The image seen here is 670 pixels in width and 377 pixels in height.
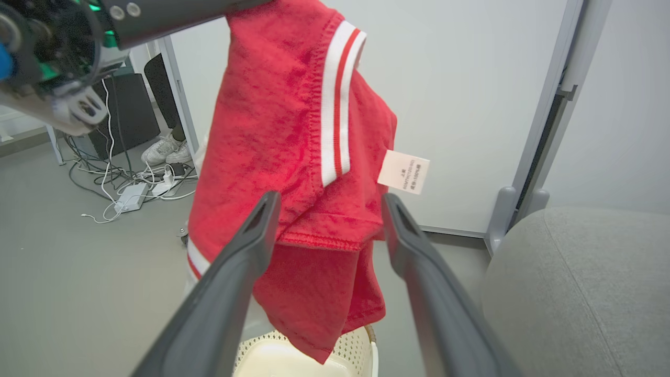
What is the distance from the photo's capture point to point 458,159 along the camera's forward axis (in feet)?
2.169

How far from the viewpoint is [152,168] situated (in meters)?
1.407

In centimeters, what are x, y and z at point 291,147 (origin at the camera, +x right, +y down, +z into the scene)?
(-2.0, -1.9, 12.5)

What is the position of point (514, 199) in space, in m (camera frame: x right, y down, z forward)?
(0.491, 0.036, 0.674)

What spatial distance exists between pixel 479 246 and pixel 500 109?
0.443m

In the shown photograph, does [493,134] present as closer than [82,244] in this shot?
Yes

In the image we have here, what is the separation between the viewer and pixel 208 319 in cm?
5.5

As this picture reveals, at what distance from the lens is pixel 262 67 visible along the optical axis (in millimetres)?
119

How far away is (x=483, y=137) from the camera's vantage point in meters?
0.620

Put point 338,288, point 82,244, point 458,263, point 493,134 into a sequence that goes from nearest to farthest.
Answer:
point 338,288 → point 493,134 → point 458,263 → point 82,244

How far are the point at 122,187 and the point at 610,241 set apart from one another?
1672 mm

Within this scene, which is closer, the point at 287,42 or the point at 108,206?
the point at 287,42

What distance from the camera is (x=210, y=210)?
128 millimetres

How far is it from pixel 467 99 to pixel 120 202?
136.9 centimetres

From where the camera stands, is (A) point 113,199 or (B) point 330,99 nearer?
(B) point 330,99

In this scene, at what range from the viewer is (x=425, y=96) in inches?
23.99

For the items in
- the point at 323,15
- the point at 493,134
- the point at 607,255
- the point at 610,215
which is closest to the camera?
the point at 323,15

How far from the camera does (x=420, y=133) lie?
0.655 m

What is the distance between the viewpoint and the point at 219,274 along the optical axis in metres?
0.064

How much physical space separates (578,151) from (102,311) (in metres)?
1.259

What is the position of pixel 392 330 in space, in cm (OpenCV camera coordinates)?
(13.9, 33.5, 58.4)

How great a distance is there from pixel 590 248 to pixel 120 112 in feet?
7.187

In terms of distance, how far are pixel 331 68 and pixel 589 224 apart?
1.489 feet
